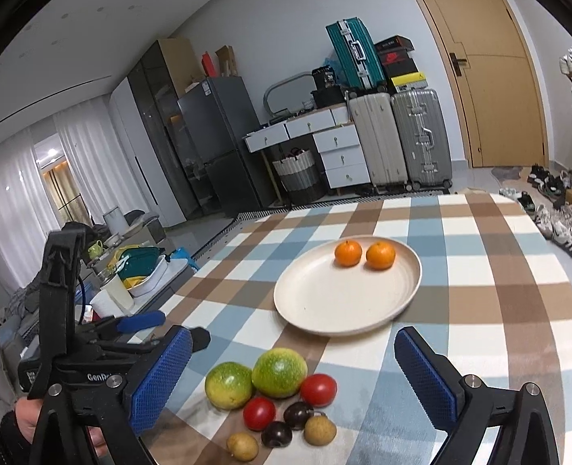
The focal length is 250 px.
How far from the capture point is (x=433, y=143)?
1.428 m

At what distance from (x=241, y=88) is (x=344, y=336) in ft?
8.671

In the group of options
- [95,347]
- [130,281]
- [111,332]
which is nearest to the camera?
[95,347]

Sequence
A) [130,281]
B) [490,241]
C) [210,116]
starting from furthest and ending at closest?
[210,116]
[130,281]
[490,241]

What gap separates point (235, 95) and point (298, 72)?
2.139 ft

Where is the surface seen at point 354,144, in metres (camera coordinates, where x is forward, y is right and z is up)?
(1.753, 0.508, 0.679)

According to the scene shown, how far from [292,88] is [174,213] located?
7.471 feet

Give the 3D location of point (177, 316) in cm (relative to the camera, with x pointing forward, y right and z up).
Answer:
(40.7, -20.1, -15.0)

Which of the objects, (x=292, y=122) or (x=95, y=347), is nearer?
(x=95, y=347)

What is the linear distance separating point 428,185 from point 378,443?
1842 millimetres

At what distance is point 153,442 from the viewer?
174 mm

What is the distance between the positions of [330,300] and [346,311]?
1.35 inches

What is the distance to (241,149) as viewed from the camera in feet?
7.305

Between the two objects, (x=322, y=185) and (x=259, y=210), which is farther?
(x=259, y=210)

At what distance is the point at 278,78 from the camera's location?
213.8cm

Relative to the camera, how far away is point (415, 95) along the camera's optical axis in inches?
52.40

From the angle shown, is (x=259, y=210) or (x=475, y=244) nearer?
(x=475, y=244)

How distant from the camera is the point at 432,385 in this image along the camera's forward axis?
6.4cm

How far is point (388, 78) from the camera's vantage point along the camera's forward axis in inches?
58.16

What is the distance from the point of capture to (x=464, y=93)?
146.3cm

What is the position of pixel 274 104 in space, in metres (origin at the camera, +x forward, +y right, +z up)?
(2.292, -0.122, 1.315)

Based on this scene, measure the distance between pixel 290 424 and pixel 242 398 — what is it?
55mm

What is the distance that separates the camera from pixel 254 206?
96.95 inches
